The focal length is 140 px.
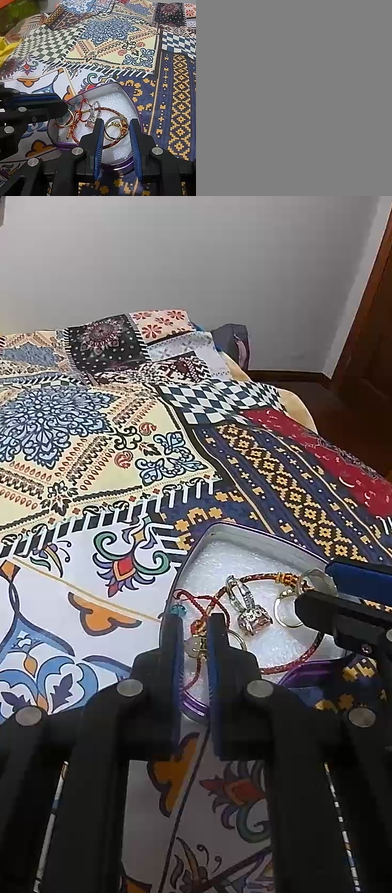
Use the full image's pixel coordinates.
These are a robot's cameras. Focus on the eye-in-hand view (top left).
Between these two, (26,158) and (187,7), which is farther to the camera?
(187,7)

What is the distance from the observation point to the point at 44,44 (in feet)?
1.023

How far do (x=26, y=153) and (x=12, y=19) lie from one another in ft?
5.253

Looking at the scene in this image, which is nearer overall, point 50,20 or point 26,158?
point 26,158

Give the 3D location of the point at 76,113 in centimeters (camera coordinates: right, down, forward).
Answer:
(-2.5, 1.9, 16.7)

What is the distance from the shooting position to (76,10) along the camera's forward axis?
1.639 feet

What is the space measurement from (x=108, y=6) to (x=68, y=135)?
1.758 ft

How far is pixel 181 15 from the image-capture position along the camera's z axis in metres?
0.462

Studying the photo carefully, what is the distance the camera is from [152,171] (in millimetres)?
67

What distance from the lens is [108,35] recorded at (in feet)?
0.907

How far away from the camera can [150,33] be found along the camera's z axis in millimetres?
265

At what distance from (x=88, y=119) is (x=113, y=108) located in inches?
1.18

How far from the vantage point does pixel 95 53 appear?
25.5 centimetres

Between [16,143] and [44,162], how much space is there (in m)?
0.024

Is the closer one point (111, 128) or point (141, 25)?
point (111, 128)

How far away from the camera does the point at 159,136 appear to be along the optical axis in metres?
0.146

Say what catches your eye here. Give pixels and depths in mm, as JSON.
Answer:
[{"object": "tin", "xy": [133, 108], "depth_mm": 144}]

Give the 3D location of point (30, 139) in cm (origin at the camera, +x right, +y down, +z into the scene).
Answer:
(-9.2, 5.5, 17.4)
